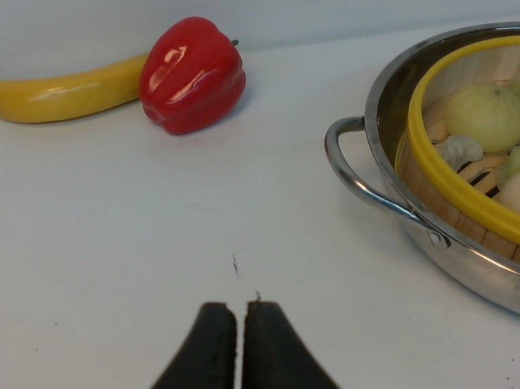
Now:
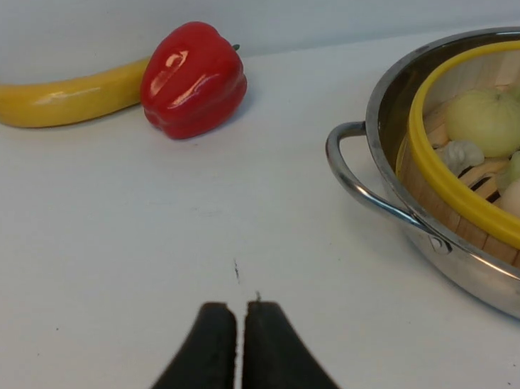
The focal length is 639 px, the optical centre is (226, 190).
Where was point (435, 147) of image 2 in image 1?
[434, 142]
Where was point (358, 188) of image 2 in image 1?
[357, 183]
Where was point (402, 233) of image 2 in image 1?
[401, 228]
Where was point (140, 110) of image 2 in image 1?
[138, 105]
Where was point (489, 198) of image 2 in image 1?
[488, 193]
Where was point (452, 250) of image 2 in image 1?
[451, 245]
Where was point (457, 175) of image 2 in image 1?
[457, 170]
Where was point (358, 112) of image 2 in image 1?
[357, 107]
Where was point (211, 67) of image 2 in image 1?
[209, 62]
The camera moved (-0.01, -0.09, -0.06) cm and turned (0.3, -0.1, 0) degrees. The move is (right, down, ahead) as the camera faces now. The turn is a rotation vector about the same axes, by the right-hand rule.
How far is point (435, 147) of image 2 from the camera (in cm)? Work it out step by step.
Match in image 1: (434, 142)
Lens distortion: small
With the camera's turn undone = (434, 142) rotated by (-0.3, 0.1, 0) degrees = (435, 145)
Shift in y = 145 − 147 = -2 px, too small to triangulate
Depth by eye ≈ 43.9 cm
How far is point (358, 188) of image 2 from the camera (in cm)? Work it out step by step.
Match in image 1: (357, 183)
Lens distortion: small
With the camera's turn undone = (357, 183) rotated by (-0.3, 0.1, 0) degrees = (358, 186)
Shift in y = 186 − 188 = -2 px, too small to triangulate
Depth by eye ≈ 36.9 cm
